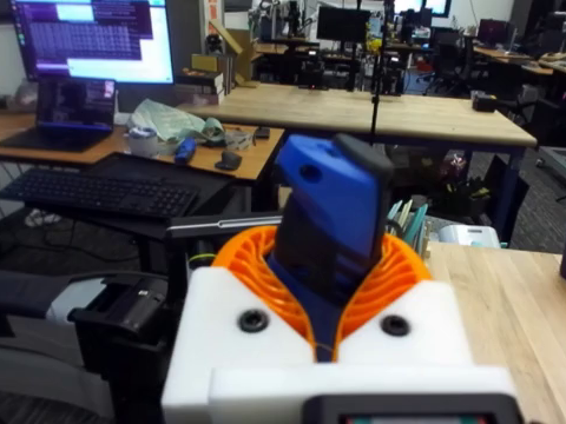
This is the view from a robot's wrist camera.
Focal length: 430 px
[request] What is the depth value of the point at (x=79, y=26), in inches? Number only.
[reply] 66.6
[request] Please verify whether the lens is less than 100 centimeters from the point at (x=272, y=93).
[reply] no
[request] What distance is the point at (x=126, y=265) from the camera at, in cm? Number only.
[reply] 233.8
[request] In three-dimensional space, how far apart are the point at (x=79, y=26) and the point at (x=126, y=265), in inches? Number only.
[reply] 46.7
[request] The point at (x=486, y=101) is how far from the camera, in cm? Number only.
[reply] 218.0
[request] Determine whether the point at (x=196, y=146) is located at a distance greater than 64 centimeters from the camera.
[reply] yes
